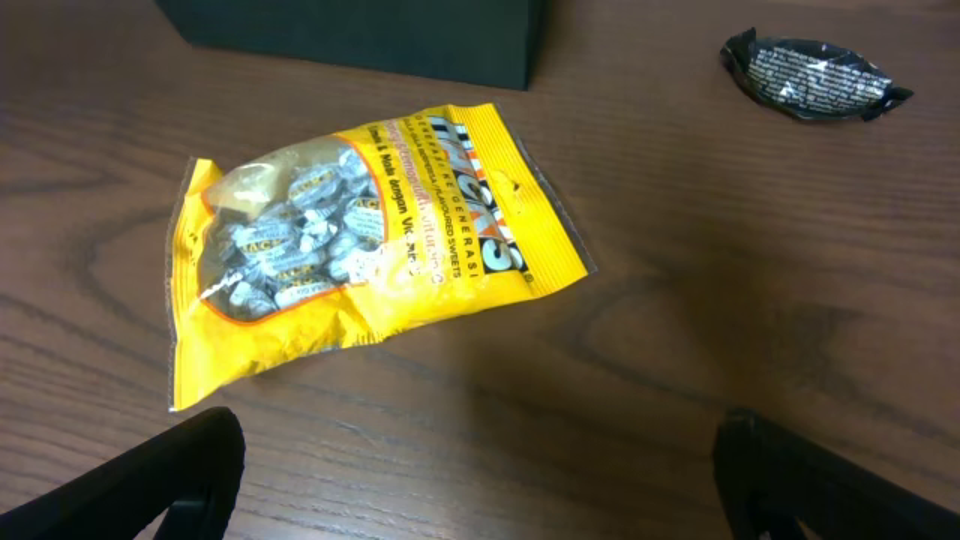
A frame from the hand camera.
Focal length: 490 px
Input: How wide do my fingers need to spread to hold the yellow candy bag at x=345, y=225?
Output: The yellow candy bag at x=345, y=225 measures 8.8 cm across.
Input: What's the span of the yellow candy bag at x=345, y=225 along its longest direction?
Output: The longest side of the yellow candy bag at x=345, y=225 is approximately 16.4 cm.
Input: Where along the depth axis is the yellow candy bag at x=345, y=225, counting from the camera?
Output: The range from the camera to the yellow candy bag at x=345, y=225 is 19.1 cm.
